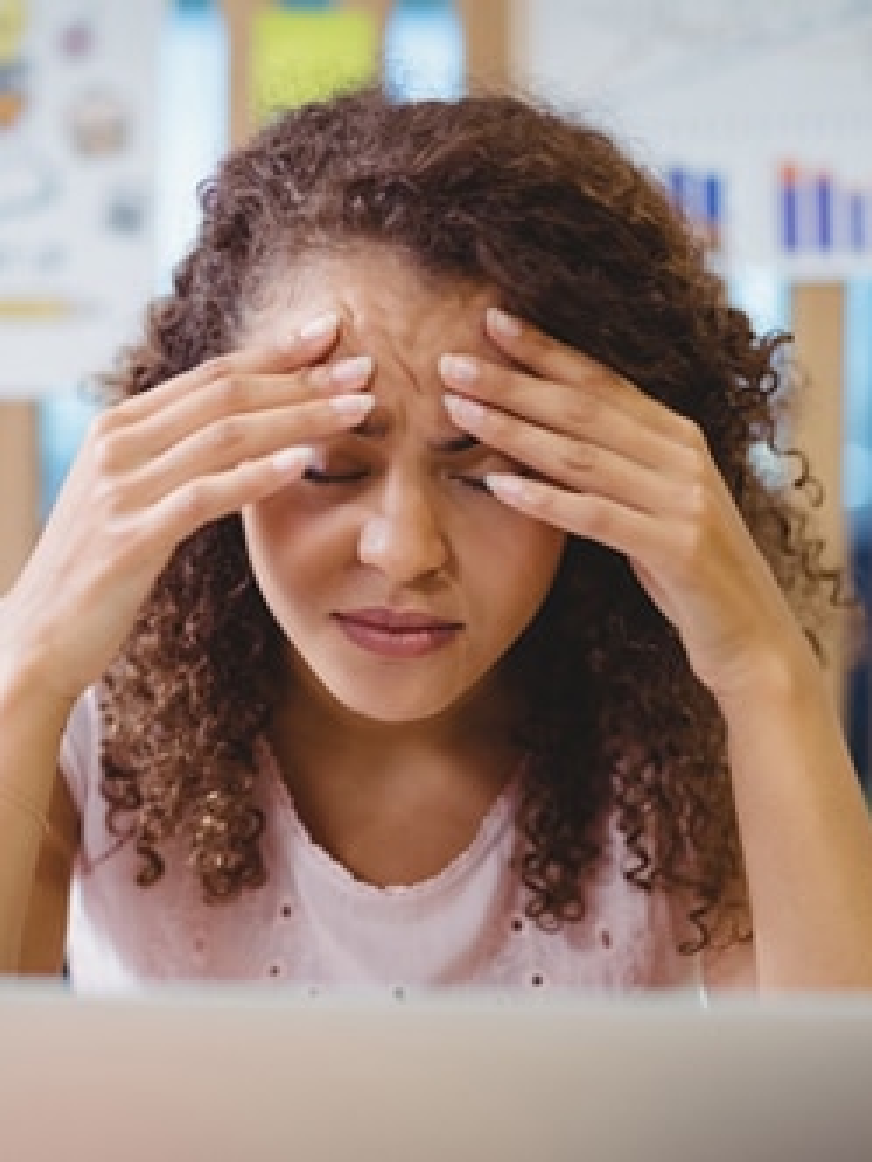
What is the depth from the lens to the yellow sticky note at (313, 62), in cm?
146.9
